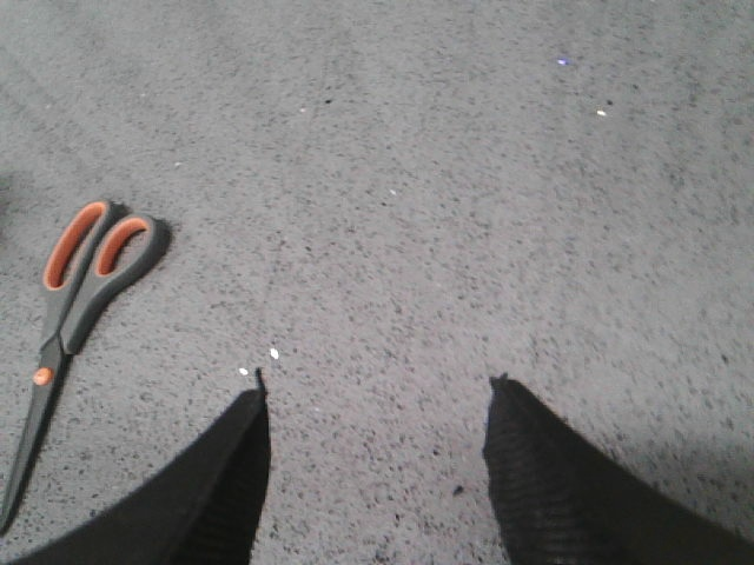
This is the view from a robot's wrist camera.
1. Sideways move to line up with the scissors, please.
left 6.9 in
2. Given the gripper's current pointing direction, how far ahead of the fingertips is the scissors?
9.2 in
